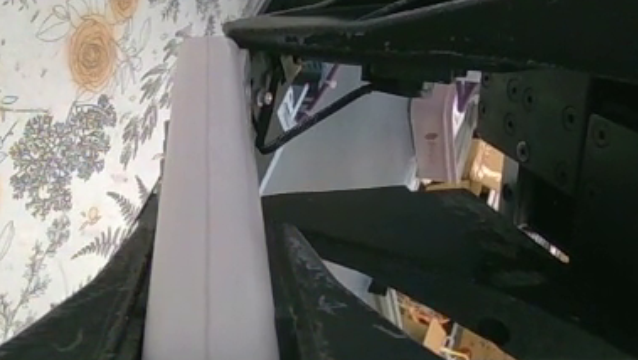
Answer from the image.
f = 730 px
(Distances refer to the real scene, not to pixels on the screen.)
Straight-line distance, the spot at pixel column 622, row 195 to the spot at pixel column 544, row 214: 4.4 cm.
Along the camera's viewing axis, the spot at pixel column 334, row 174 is 77.3 cm out.
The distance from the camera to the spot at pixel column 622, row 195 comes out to 17.5 cm.
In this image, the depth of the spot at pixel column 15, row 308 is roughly 35.5 cm.
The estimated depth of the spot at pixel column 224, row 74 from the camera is 15.7 cm.
